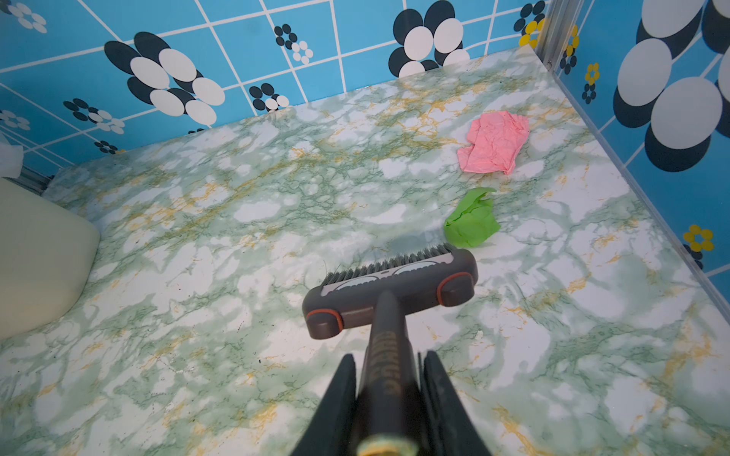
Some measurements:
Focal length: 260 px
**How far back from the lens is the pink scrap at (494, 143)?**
38.0 centimeters

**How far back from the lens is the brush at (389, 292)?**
15.4 centimeters

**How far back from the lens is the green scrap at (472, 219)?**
33.7 centimeters

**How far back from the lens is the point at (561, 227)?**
33.1 centimeters

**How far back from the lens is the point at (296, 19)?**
43.5 centimeters

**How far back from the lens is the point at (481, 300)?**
30.7 centimeters

